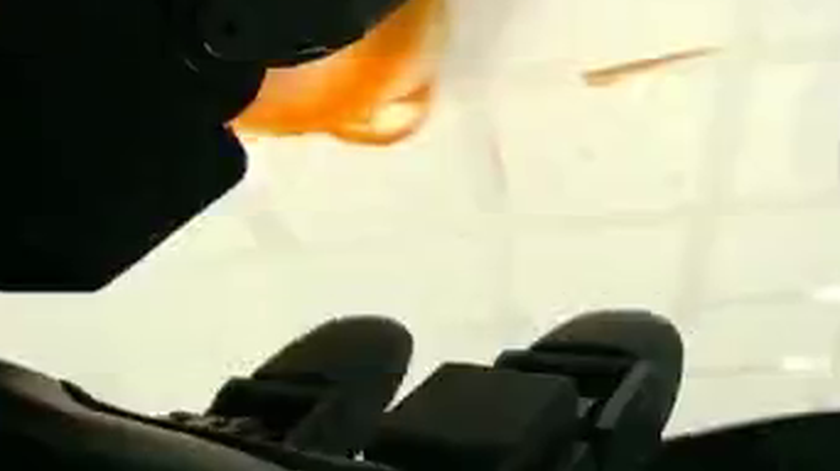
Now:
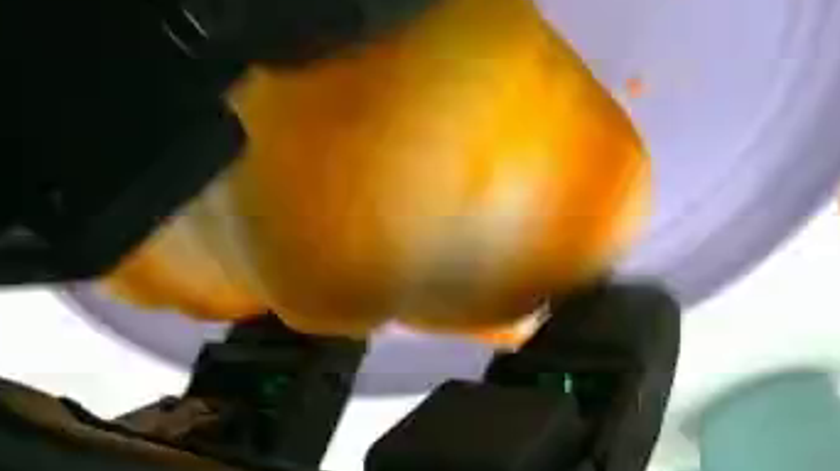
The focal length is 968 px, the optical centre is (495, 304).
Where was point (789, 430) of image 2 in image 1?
out of view
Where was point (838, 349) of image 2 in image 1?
out of view
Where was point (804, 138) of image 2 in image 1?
out of view
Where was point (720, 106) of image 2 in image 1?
out of view
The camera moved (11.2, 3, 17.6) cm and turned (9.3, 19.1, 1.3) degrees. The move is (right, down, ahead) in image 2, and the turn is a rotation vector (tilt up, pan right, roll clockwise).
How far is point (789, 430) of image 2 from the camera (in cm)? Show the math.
In image 1: out of view, so can't triangulate
Estimated depth: about 38.6 cm
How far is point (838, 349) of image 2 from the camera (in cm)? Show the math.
In image 1: out of view, so can't triangulate
Estimated depth: about 39.1 cm
